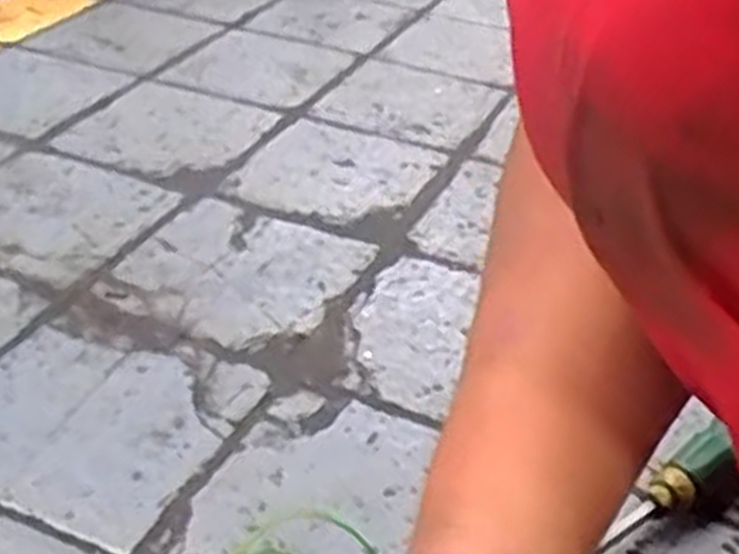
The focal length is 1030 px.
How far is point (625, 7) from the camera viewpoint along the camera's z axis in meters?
0.173

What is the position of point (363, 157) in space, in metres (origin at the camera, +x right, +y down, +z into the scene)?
(-0.005, -0.096, 0.818)

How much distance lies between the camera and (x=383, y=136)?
852 millimetres

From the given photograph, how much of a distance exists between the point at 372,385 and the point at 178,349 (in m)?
0.116

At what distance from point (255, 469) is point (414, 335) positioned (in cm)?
14.5

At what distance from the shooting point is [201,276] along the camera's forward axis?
2.221ft

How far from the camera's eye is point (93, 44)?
38.51 inches

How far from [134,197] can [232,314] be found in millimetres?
160

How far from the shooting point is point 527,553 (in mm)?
274

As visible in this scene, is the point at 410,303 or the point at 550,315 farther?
the point at 410,303

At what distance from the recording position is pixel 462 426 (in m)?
0.302

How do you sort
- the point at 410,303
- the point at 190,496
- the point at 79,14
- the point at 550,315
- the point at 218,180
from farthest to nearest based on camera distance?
the point at 79,14, the point at 218,180, the point at 410,303, the point at 190,496, the point at 550,315

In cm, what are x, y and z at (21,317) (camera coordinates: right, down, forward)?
(-21.1, 2.4, 63.5)

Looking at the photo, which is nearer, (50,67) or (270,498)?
(270,498)

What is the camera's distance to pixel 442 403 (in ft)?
1.953

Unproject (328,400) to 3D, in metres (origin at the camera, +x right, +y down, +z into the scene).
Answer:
(-0.023, 0.070, 0.591)

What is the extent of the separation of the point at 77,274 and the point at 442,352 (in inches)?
9.54

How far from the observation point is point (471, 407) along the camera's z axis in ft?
0.998

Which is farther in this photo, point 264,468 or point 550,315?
point 264,468

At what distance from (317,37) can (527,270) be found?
0.740 m

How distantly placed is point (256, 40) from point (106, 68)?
0.153 meters

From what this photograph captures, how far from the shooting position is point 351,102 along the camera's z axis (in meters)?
0.896

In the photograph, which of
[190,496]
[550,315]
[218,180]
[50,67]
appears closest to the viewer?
[550,315]
